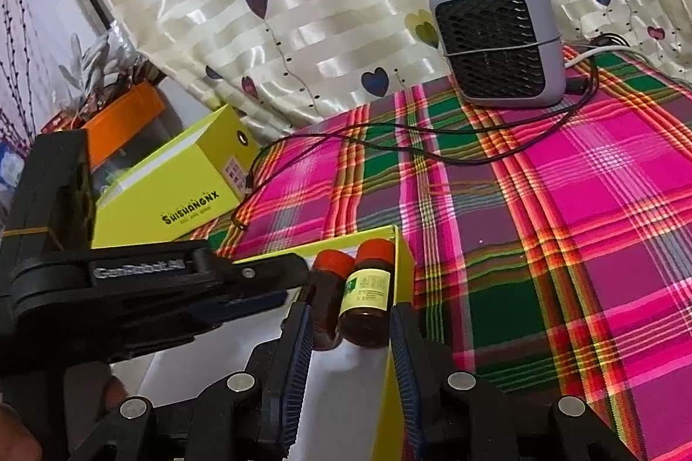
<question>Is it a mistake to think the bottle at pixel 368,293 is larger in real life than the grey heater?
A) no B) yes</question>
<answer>B)</answer>
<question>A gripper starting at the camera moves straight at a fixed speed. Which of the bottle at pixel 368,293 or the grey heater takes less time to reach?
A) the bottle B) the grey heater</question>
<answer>A)</answer>
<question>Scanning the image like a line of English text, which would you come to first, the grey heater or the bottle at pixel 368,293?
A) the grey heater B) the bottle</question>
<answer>B)</answer>
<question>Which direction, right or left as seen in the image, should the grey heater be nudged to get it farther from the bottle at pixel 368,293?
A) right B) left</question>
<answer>A)</answer>
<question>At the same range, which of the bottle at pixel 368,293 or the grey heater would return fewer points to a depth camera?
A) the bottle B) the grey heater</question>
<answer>A)</answer>
